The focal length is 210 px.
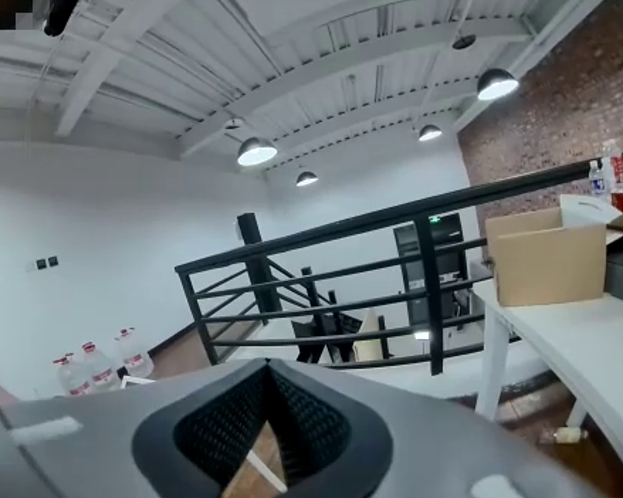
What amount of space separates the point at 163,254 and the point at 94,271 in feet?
3.27

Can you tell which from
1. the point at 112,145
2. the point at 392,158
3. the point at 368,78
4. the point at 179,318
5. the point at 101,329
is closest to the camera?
the point at 101,329

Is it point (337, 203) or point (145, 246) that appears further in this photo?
point (337, 203)

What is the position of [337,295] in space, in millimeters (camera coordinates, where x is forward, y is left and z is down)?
(6244, -760, 1359)

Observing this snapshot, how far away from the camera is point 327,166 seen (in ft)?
19.15

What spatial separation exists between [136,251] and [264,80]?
9.216ft

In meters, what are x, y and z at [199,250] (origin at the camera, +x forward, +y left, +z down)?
(3.180, 1.814, 0.019)

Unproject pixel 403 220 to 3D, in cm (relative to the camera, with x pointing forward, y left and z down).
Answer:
(93.1, -40.6, -12.3)

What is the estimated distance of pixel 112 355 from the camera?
1.58m

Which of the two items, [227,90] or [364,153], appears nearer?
[227,90]

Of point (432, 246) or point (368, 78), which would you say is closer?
point (432, 246)

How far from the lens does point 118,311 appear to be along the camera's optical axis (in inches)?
69.46

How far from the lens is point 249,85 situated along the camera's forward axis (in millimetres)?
2403

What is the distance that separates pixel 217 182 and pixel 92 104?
2617 millimetres

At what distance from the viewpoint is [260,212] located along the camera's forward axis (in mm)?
5427

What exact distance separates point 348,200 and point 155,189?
15.444 ft

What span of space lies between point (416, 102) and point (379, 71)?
1.37 m

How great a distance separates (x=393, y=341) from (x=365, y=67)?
235.93 inches

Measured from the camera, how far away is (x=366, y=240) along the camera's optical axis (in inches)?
238.20

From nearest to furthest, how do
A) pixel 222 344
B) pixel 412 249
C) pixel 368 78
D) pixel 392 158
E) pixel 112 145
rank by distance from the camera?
pixel 222 344, pixel 112 145, pixel 368 78, pixel 392 158, pixel 412 249

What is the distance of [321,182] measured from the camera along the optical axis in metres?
5.94

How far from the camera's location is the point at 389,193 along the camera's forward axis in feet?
18.58

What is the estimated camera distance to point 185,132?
284.3cm
